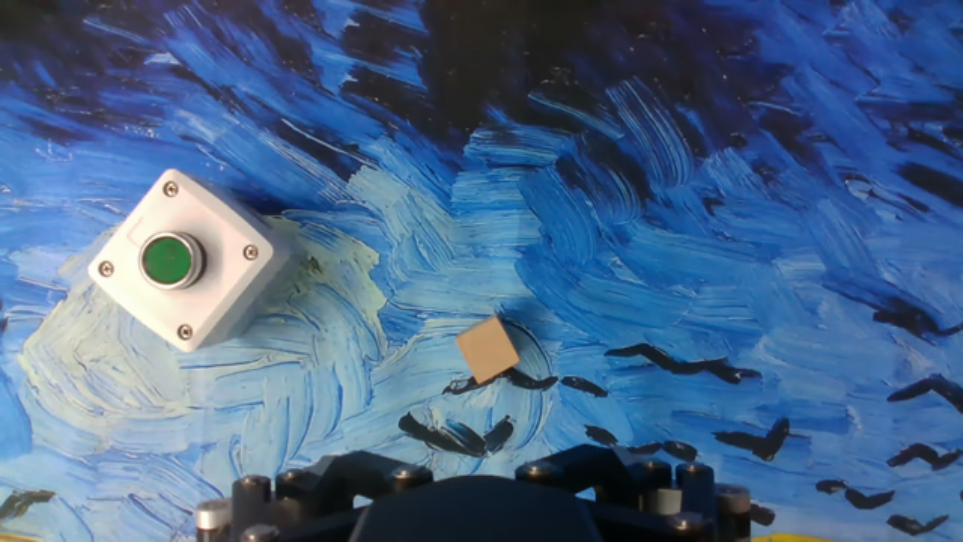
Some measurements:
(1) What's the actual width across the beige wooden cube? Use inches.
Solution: 1.1 inches
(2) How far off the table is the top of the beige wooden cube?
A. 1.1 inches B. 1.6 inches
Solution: A.
